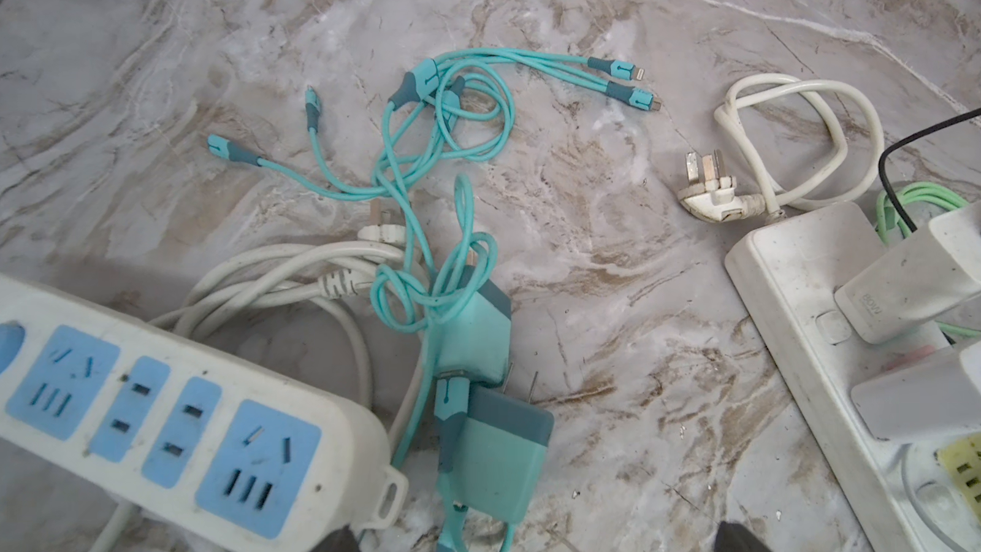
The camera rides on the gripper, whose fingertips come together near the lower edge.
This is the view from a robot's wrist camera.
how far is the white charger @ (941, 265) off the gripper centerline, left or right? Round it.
6in right
